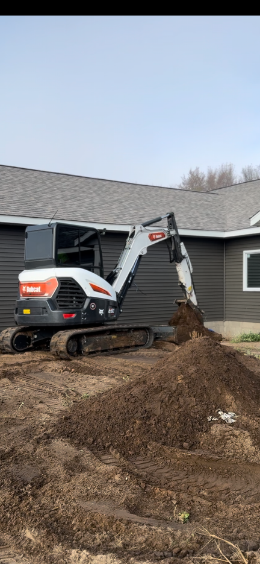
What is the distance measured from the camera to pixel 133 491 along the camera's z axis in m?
3.74

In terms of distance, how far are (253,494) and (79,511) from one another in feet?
4.28

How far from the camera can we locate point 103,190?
17546mm

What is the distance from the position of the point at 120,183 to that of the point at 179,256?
773 cm

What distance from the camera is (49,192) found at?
15.5 metres

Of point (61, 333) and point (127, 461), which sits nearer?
point (127, 461)

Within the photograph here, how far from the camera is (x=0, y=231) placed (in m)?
13.0

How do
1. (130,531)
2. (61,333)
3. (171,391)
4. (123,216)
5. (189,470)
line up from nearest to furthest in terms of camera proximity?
(130,531), (189,470), (171,391), (61,333), (123,216)

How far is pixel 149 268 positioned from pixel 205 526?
12793 mm

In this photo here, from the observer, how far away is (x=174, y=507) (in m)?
3.45

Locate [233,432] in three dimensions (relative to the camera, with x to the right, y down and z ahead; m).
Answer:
(0.99, 1.45, 4.73)

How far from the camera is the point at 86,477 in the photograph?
3973 mm

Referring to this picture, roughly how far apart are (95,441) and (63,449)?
0.35m

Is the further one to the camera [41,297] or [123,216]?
[123,216]

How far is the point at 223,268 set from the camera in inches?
691

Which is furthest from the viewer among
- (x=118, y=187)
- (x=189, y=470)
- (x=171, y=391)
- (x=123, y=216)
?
(x=118, y=187)

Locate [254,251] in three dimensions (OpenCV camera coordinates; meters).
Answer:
(4.09, -0.98, 16.49)

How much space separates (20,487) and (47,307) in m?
6.26

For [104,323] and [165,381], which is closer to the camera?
[165,381]

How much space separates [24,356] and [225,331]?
9.27m

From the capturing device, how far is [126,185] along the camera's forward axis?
19007mm

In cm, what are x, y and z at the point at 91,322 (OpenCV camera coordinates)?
(-80, 84, 1033)

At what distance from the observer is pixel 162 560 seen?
276cm
